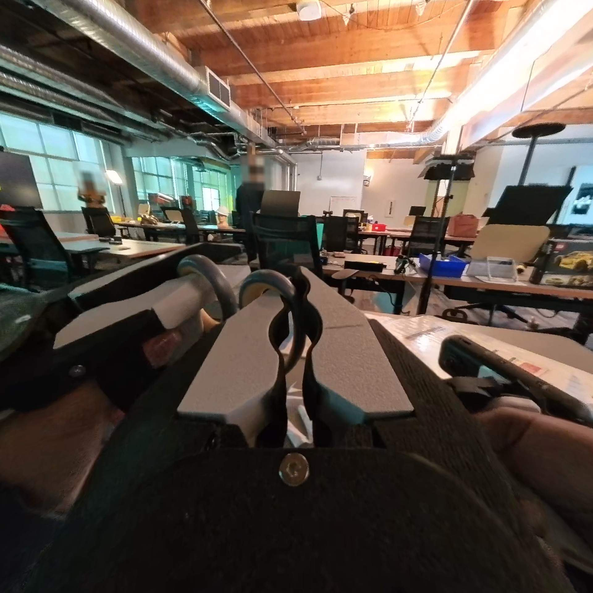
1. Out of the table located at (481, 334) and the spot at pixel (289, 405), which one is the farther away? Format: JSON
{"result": "table located at (481, 334)"}
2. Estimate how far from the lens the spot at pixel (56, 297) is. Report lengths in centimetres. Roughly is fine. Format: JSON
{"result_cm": 14}
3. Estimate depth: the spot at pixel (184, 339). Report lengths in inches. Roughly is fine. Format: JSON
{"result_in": 6}
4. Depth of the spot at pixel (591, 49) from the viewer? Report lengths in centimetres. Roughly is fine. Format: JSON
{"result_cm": 240}
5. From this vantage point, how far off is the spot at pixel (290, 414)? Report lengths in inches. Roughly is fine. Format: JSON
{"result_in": 11}
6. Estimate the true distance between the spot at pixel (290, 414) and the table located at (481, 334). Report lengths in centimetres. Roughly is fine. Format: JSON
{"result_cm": 44}
